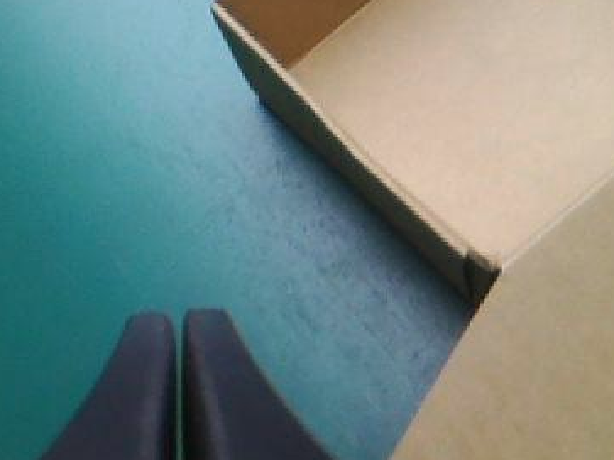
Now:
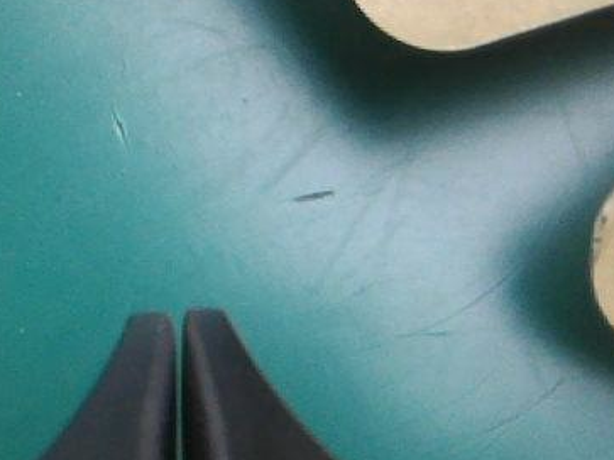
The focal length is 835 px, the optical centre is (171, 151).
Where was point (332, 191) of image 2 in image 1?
out of view
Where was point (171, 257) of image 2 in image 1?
out of view
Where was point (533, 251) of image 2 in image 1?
out of view
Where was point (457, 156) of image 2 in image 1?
out of view
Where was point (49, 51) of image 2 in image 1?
out of view
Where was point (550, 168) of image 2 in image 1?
out of view
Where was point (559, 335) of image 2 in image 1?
out of view
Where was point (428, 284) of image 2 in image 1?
out of view
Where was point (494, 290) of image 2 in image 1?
out of view
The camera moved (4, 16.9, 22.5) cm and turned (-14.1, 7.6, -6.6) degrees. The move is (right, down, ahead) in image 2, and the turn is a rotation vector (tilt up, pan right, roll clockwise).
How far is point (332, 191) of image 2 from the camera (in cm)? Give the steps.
Match in image 1: out of view, so can't triangulate
Estimated depth ≈ 19.8 cm
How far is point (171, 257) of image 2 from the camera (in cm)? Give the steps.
Match in image 1: out of view, so can't triangulate
Estimated depth ≈ 20.1 cm
